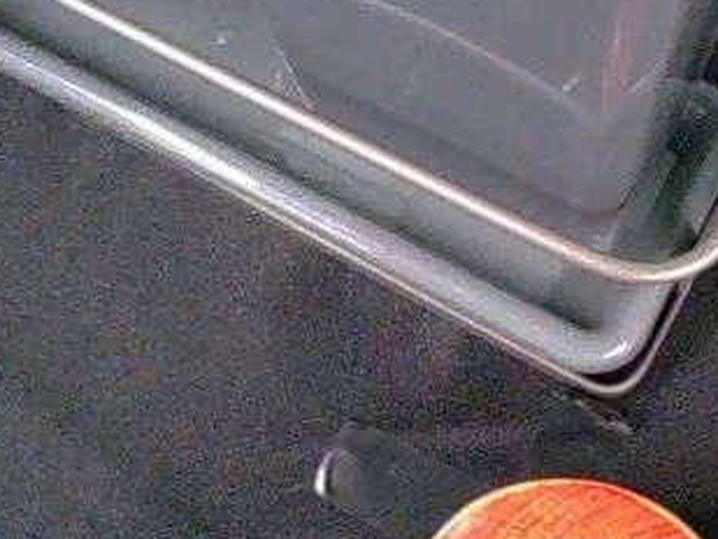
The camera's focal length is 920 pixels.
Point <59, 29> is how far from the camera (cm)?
about 22.1 cm
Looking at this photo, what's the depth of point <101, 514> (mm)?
about 204 mm
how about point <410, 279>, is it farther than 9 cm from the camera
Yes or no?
yes
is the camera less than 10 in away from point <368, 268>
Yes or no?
yes
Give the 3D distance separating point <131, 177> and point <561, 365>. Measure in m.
about 0.108 m
